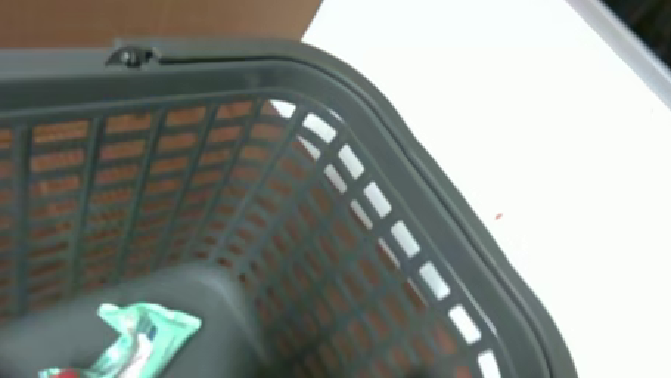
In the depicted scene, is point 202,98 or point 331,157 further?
point 331,157

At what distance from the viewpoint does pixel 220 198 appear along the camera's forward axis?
39.4cm

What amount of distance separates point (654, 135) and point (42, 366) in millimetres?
560

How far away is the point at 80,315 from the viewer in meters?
0.38

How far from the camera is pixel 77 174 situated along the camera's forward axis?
0.28 metres

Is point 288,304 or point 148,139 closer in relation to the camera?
point 148,139

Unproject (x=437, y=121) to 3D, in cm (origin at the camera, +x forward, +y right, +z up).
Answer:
(58.5, 12.3, 8.1)

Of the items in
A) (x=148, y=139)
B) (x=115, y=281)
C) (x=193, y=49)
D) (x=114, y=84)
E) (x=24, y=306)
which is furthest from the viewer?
(x=115, y=281)

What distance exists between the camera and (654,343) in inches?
18.62

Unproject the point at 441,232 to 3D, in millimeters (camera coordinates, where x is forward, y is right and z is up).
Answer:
(314, 70, -29)

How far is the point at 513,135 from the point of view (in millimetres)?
527

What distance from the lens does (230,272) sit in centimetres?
46.2

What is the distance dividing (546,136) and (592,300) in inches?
7.23

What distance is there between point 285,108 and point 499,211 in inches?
12.62

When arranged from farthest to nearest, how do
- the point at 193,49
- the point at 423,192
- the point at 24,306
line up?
the point at 24,306 → the point at 423,192 → the point at 193,49

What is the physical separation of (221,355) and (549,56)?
43.4cm

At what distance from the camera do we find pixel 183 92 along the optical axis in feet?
0.90

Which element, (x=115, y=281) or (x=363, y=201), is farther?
(x=115, y=281)

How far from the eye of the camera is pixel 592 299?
50.4cm

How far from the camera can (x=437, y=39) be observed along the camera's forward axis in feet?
1.85

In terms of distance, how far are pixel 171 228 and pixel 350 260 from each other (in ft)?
0.48

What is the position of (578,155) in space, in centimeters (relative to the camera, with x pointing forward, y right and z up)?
(48.7, 24.9, 3.4)

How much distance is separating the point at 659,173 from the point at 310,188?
0.33 metres
